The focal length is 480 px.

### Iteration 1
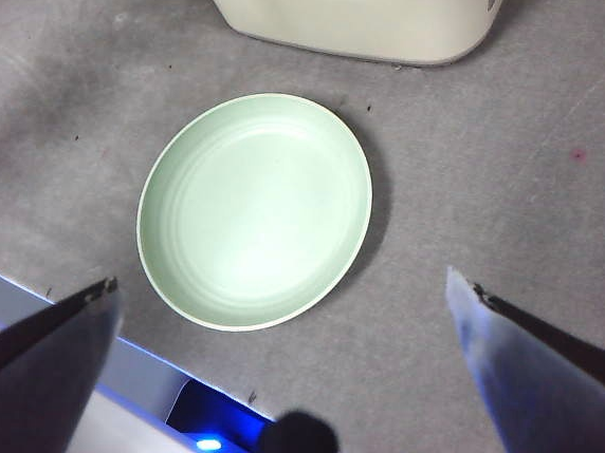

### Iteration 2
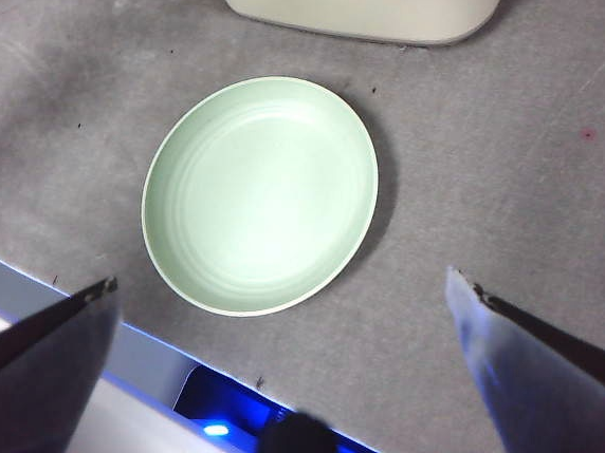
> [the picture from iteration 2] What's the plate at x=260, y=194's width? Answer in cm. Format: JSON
{"estimate_cm": 19.5}
